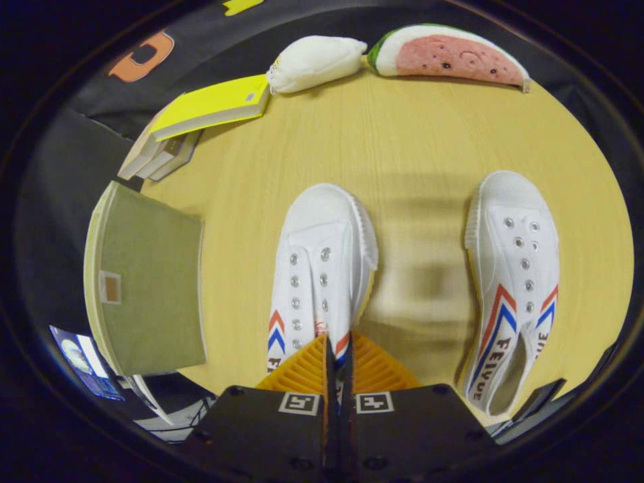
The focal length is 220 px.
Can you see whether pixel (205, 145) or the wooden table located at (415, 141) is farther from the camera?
pixel (205, 145)
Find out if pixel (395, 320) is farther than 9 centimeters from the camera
yes
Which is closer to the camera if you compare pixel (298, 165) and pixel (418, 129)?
pixel (418, 129)
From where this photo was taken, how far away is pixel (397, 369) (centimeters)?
approximately 8.9 centimeters
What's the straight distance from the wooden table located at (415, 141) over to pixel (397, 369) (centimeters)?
approximately 25.9 centimeters
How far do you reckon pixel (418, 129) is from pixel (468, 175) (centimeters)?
approximately 9.5 centimeters
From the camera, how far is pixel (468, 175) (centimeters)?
approximately 17.9 centimeters
